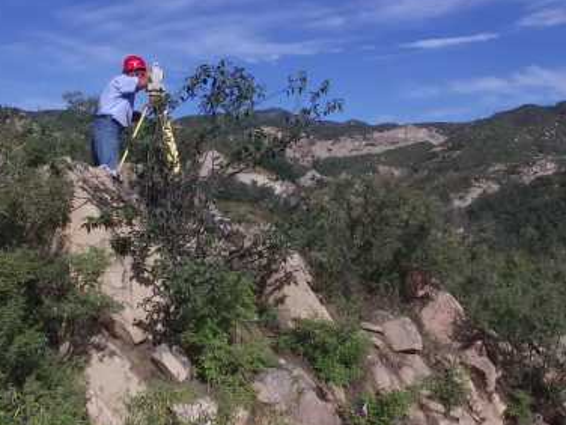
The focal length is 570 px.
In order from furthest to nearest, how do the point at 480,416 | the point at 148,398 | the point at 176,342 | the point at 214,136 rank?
the point at 480,416, the point at 214,136, the point at 176,342, the point at 148,398

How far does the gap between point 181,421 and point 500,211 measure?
76865 millimetres

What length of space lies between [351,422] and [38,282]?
3.00m

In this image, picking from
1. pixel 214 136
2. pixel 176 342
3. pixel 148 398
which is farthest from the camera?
pixel 214 136

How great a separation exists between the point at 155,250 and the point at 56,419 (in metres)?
1.76

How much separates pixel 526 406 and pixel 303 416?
158 inches

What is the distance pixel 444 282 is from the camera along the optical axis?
8252mm

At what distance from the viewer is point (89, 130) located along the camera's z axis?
20.5 ft

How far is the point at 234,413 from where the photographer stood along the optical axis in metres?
4.36

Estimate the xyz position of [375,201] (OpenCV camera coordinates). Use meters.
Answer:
(1.28, -0.16, 7.97)

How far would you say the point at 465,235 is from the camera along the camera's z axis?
984 cm

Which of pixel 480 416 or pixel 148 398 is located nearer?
pixel 148 398

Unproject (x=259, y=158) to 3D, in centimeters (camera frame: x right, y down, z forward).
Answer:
(-24, -55, 576)

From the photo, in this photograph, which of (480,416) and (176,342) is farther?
(480,416)

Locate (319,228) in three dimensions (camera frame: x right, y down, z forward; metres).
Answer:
(0.40, 0.17, 6.23)

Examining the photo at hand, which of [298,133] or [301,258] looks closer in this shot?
[298,133]

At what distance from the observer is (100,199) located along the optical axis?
207 inches

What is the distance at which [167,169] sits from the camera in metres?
5.44

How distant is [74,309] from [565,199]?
81.0 metres

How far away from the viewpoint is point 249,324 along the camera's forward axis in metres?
5.51

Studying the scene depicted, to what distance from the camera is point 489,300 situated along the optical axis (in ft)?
26.2

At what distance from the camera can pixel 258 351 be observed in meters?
4.90

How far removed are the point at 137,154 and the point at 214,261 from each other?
1.66 m
